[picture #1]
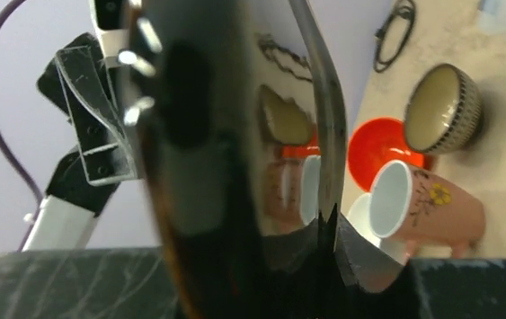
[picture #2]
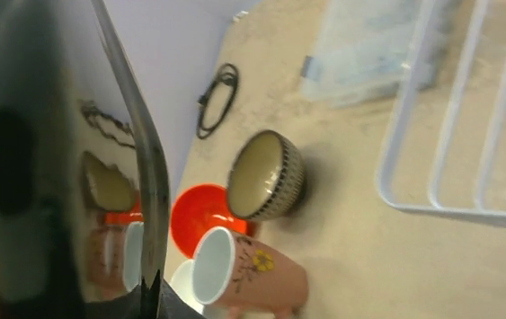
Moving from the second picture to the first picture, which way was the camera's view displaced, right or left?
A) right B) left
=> B)
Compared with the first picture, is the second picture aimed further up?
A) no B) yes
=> B)
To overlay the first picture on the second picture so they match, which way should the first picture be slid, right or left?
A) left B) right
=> A)
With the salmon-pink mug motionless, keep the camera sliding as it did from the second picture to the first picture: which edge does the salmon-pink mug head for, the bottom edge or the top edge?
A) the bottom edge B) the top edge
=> B)
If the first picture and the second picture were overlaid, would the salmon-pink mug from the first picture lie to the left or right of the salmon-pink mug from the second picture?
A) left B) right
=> B)
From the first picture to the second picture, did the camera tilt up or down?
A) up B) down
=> A)
